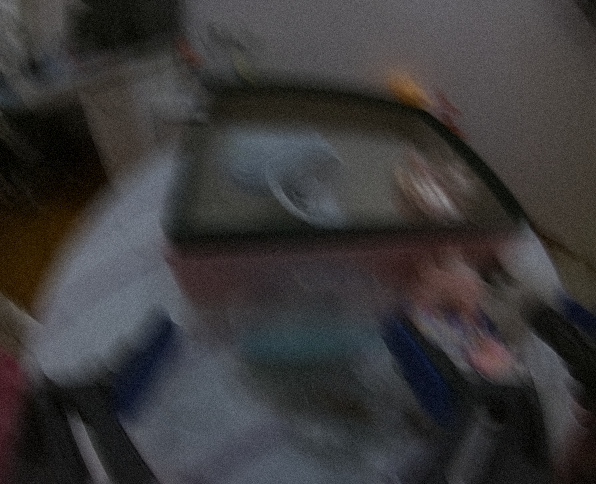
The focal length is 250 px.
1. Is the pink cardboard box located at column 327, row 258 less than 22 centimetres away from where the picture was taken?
yep
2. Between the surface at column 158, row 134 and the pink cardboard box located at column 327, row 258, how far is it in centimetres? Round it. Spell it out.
one hundred twenty centimetres
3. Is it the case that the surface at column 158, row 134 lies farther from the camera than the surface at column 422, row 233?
yep
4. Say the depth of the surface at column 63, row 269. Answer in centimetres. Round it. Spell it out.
thirteen centimetres
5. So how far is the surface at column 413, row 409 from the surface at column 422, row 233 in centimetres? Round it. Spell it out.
ten centimetres
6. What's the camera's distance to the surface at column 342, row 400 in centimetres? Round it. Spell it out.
eleven centimetres
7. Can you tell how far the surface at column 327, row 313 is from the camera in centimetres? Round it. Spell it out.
nine centimetres
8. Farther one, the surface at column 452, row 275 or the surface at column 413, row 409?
the surface at column 452, row 275
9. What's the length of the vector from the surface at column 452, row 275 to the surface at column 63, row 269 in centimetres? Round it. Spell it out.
twenty-six centimetres
